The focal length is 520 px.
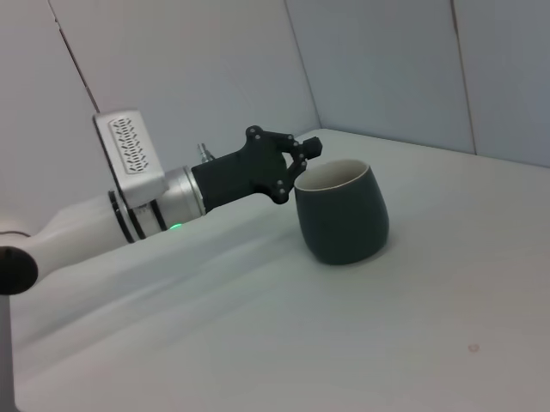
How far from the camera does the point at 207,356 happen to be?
46.2 centimetres

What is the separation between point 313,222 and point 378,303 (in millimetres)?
109

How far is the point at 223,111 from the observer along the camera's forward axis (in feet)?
3.051

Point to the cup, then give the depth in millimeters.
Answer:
[344,215], 506 millimeters

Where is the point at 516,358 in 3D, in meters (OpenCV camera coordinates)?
(0.162, 0.104, 0.360)

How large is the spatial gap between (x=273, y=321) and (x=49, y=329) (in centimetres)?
28.0

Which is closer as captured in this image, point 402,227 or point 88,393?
point 88,393

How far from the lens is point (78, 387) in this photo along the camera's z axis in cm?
47.7

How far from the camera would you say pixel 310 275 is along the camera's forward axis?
534mm

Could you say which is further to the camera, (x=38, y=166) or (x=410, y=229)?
(x=38, y=166)

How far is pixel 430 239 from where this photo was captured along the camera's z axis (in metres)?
0.530

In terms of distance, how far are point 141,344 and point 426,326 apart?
0.890 feet

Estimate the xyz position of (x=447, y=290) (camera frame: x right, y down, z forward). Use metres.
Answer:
(0.143, 0.072, 0.448)

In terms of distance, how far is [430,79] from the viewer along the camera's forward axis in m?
0.679

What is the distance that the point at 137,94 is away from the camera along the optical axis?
864 millimetres

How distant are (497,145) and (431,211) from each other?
136 millimetres

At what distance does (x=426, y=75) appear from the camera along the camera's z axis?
2.232 feet

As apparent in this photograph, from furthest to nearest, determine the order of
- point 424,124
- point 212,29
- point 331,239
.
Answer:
point 212,29 → point 424,124 → point 331,239
